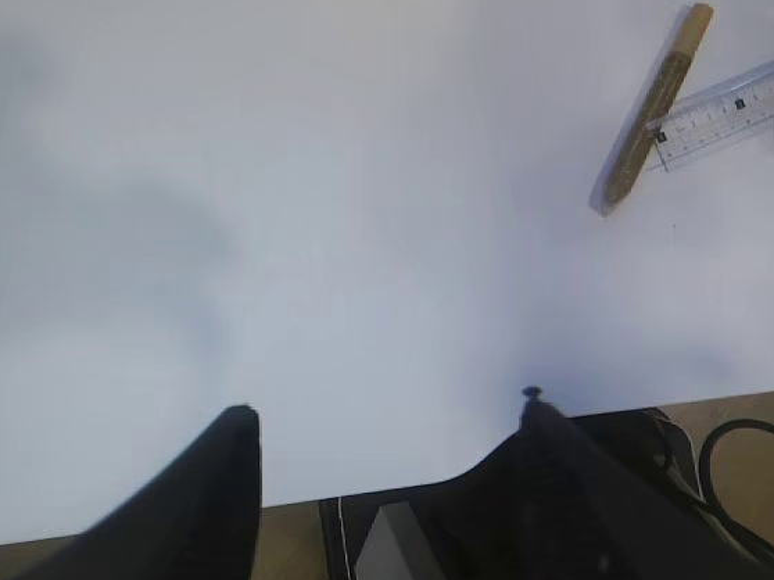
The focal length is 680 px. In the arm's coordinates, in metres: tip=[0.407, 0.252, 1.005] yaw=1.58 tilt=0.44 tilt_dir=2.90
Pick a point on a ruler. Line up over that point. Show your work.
Ruler: at (738, 108)
Spot straight below the gripper: (328, 359)
Offset right in the image ≈ 0.230 m
Offset up in the image ≈ 0.143 m
Image right, in the arm's axes = (cos(yaw), sin(yaw)) = (cos(1.58), sin(1.58)) = (-0.009, 1.000)
Image up, in the arm's axes = (-sin(yaw), cos(yaw)) = (-1.000, -0.009)
Move = offset right * image right + offset up * image up = 0.230 * (-0.009, 1.000) + 0.143 * (-1.000, -0.009) = (-0.145, 0.229) m
Target = tip + move = (0.407, 0.252) + (-0.145, 0.229) = (0.262, 0.481) m
Length of the move = sqrt((-0.145)^2 + 0.229^2) = 0.271 m
Already lined up (within 0.02 m)? 0.271 >= 0.02, so no
